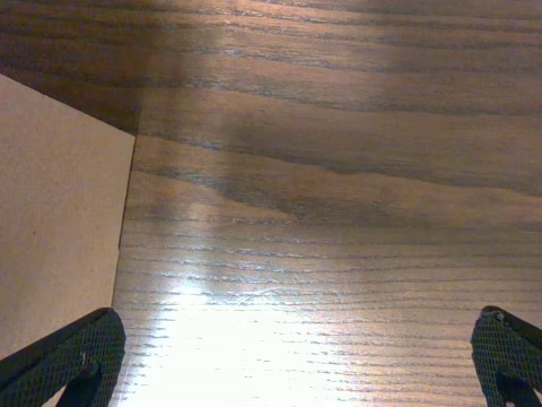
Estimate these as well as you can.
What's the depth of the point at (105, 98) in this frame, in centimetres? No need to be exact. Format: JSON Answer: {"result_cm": 15}
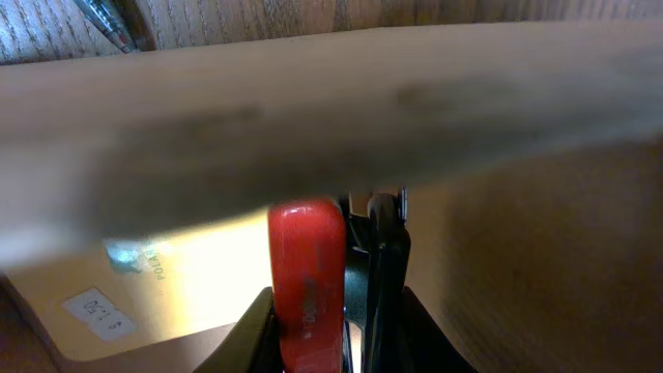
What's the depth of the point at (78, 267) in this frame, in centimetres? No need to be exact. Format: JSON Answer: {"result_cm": 10}
